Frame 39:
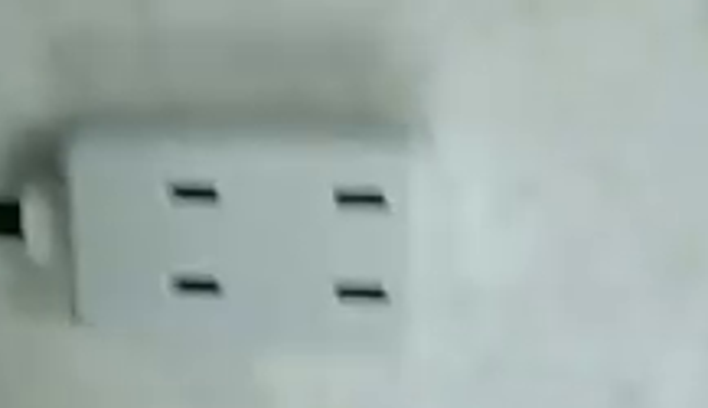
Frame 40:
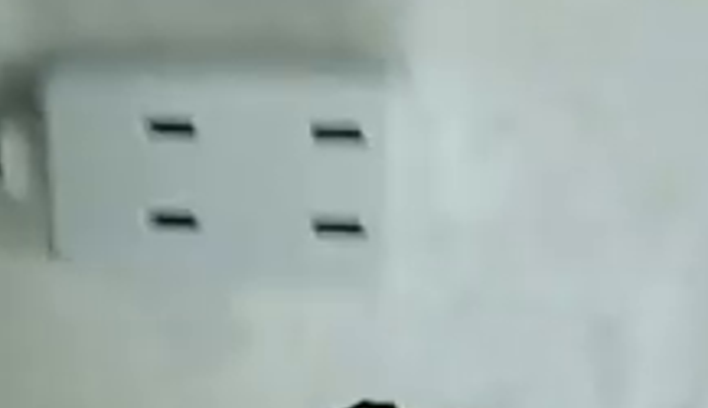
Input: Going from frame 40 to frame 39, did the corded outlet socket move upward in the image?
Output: No
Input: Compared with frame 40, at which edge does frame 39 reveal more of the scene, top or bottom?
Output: Top
